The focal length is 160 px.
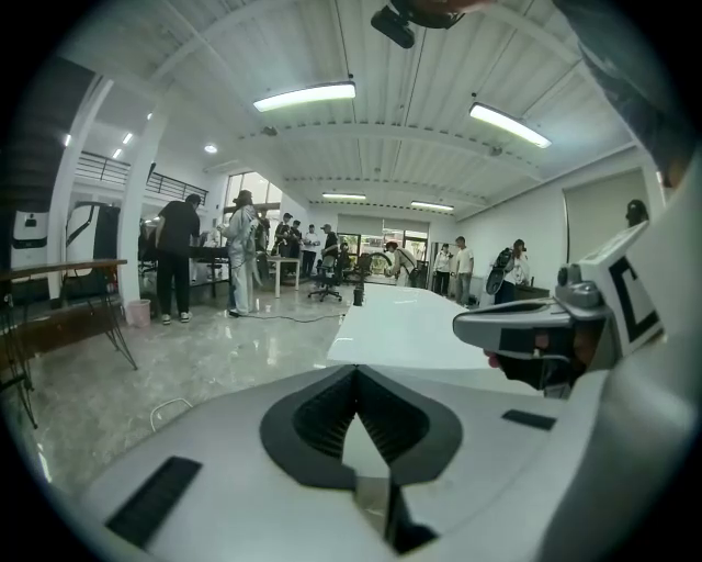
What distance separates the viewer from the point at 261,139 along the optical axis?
220.1 centimetres

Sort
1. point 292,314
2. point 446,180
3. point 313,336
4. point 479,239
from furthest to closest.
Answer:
point 479,239, point 446,180, point 292,314, point 313,336

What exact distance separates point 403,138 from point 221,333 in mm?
3417

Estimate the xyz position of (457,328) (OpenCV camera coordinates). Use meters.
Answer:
(0.112, 0.051, 0.159)

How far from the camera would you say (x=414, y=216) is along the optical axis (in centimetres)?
490.4

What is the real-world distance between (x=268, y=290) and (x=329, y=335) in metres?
2.438

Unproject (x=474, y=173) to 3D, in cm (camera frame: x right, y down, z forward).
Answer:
(252.2, -226.5, 266.2)

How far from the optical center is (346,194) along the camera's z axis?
13.660 ft

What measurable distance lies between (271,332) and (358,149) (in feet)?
10.872

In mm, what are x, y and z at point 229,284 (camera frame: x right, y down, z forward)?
(-1947, 47, 2251)

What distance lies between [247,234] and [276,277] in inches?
52.40

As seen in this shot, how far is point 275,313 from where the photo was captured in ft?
7.245

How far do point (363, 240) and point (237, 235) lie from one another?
12.596ft

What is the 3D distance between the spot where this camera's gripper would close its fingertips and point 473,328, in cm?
11.8

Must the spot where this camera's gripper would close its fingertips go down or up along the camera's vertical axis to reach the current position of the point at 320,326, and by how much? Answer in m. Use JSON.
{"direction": "down", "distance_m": 0.492}

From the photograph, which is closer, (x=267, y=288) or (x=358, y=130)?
(x=358, y=130)

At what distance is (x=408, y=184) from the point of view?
12.268 ft

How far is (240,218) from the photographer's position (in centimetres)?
170.5

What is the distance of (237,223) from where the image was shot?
1.699 m

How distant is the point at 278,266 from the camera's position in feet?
9.634

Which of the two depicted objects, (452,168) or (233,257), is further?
(452,168)

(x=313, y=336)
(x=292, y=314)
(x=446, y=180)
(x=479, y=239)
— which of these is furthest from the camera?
(x=479, y=239)

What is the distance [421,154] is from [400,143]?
19.36 inches

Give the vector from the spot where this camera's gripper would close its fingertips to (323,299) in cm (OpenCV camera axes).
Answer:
(-61.2, 28.5, 308.1)

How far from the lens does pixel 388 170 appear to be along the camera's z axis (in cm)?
327.4

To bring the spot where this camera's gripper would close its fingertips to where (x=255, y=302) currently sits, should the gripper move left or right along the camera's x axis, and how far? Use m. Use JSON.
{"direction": "left", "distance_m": 1.674}
